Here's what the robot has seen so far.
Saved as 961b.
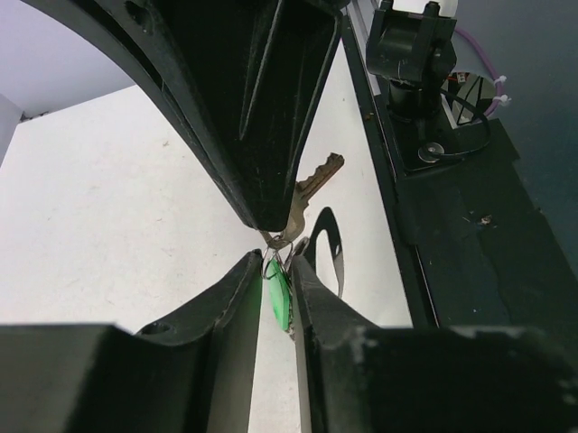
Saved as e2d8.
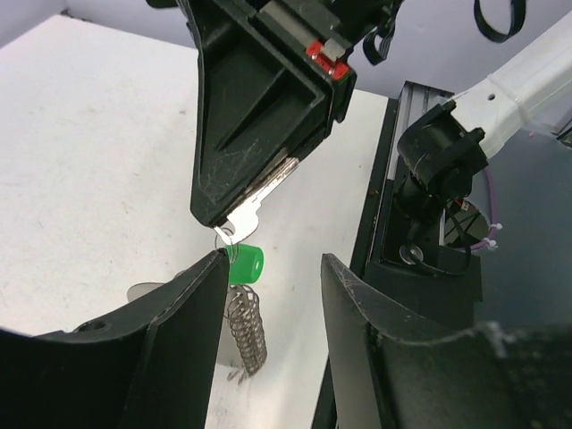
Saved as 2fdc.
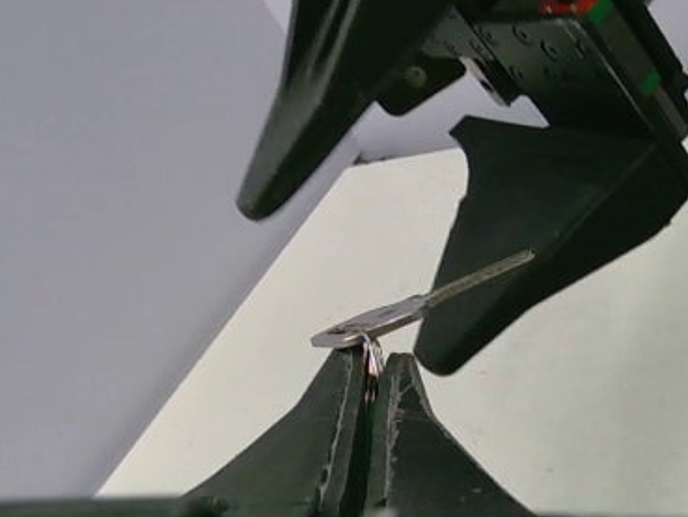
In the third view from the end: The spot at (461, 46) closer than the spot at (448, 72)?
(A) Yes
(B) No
(B)

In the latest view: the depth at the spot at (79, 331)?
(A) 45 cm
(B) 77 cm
(B)

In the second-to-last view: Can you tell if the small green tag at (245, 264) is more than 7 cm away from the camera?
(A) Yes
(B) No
(A)

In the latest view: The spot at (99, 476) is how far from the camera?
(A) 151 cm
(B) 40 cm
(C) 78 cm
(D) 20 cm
(C)

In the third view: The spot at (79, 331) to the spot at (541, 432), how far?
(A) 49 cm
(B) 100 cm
(A)

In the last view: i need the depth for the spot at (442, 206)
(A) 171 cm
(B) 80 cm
(B)

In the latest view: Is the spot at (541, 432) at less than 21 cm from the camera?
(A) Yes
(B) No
(B)

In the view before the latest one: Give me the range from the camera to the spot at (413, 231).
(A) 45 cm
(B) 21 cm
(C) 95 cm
(A)

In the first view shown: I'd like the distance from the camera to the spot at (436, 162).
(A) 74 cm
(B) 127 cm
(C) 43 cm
(C)

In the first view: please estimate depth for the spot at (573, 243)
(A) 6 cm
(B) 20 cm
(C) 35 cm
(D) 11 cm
(C)

